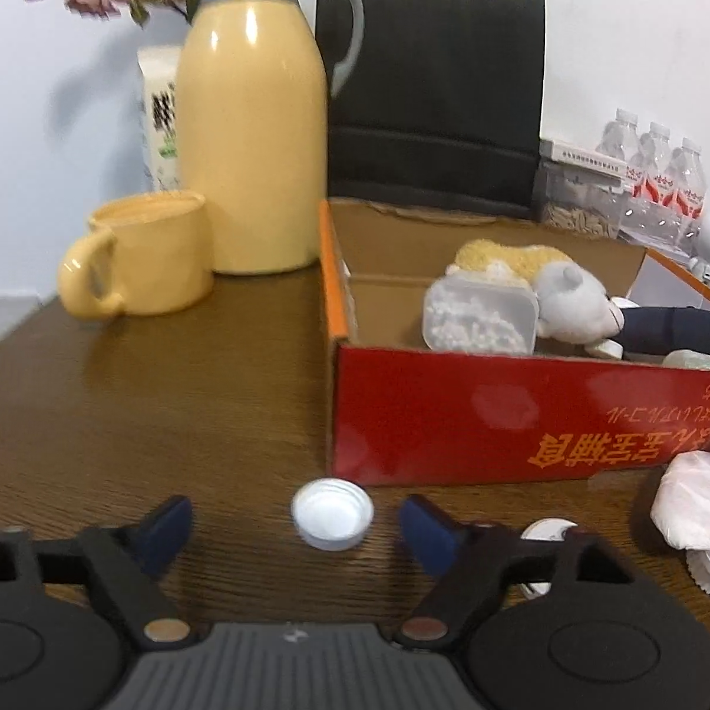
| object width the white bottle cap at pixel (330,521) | 0.031 m. |
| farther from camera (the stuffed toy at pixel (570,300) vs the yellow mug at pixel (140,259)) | The yellow mug. |
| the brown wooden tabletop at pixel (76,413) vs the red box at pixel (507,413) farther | The brown wooden tabletop. |
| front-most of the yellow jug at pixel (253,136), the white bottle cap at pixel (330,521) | The white bottle cap. |
